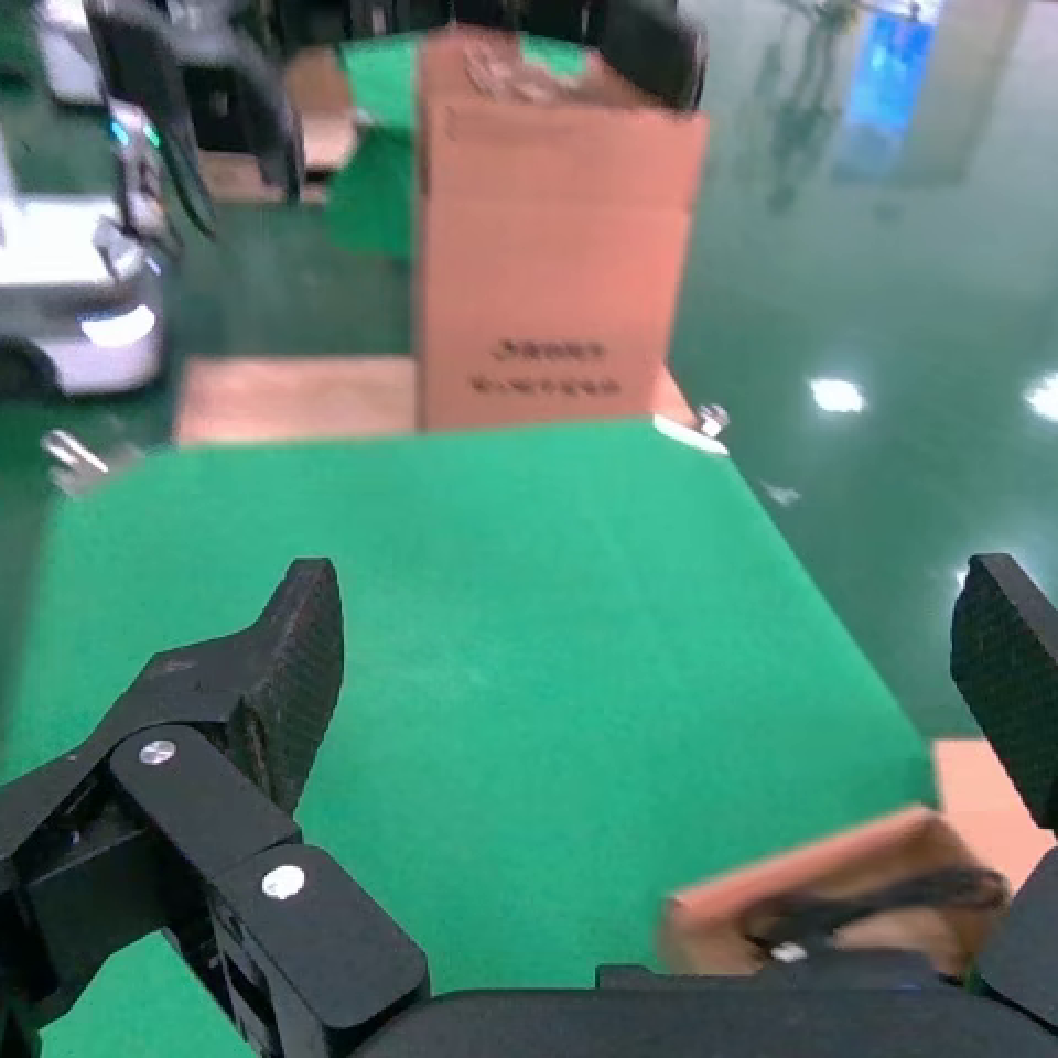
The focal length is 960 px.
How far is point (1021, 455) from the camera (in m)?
2.035
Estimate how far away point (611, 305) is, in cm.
146.7
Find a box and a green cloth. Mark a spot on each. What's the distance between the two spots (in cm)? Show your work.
Box: pixel (563, 170), depth ≈ 132.6 cm
Green cloth: pixel (622, 721), depth ≈ 65.4 cm
Difference in the image plane ≈ 63.7 cm
Depth difference = 132.6 − 65.4 = 67.2 cm
Total distance = √(difference in the image plane² + depth difference²) = √(63.7² + 67.2²) = 92.6 cm
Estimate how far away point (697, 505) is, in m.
0.855
